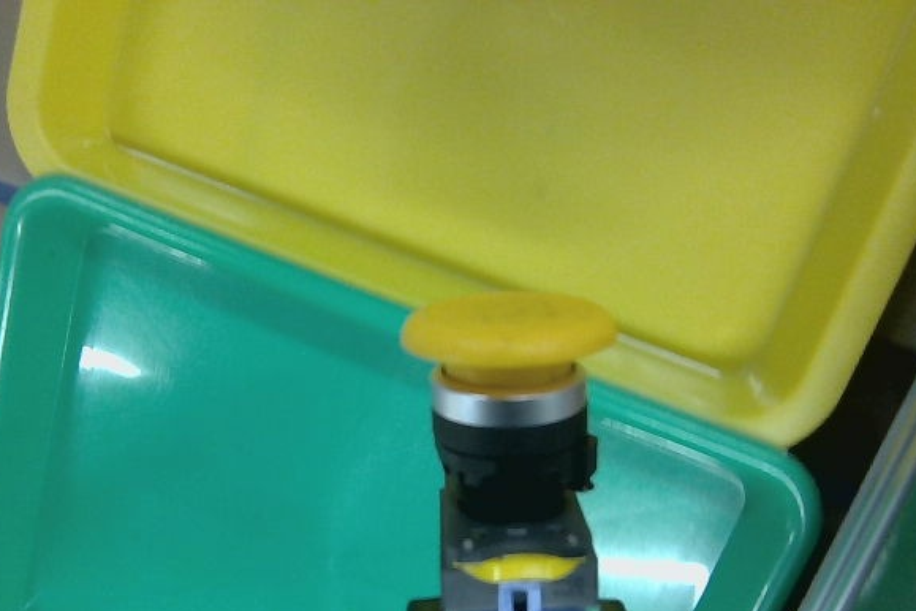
how long the yellow-capped button at column 505, row 336 is? Answer: 0.038 m.
What's the depth of the yellow-capped button at column 505, row 336 in this frame? Answer: 0.125 m.
